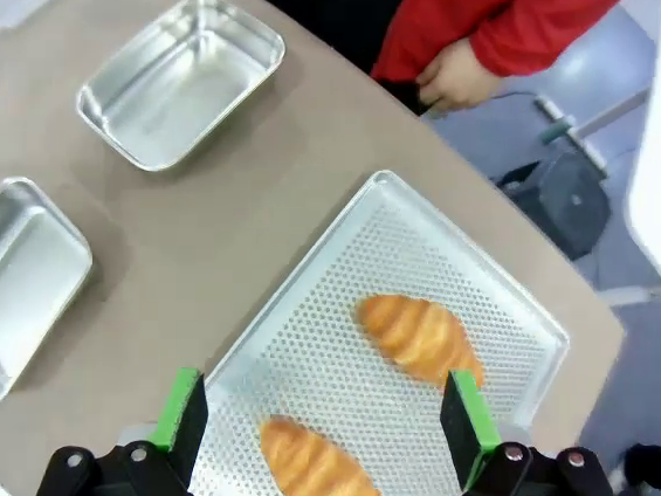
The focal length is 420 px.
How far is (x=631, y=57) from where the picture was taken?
6.604 ft

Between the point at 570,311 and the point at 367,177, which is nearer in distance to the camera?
the point at 367,177

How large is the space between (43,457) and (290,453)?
244 millimetres

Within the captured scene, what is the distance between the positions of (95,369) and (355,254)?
270mm

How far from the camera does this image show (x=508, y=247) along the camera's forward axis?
0.452 m

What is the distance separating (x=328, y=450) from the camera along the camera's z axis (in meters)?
0.334

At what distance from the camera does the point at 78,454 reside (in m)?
0.079

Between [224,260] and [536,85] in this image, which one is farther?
[536,85]

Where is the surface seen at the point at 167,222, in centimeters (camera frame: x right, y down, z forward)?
(-15.1, -2.4, 37.5)

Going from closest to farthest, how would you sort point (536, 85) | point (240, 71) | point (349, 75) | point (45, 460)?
point (45, 460), point (240, 71), point (349, 75), point (536, 85)

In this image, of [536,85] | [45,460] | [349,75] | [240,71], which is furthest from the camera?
[536,85]

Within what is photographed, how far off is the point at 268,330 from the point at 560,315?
1.123 feet

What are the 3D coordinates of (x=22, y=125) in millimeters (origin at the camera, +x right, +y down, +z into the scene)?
(-328, -132, 355)

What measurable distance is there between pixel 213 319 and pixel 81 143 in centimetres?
22.4

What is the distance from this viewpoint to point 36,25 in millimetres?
376

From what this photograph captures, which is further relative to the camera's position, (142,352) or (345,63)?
(345,63)

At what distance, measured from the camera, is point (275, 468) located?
32.9 cm

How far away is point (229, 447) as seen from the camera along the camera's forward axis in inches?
13.74

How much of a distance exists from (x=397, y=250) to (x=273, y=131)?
173mm

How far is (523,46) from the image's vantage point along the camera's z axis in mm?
387

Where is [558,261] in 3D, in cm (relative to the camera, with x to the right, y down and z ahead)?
(27.8, 1.6, 46.7)

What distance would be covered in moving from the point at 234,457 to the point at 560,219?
1.051 m

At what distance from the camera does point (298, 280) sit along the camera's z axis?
0.392m
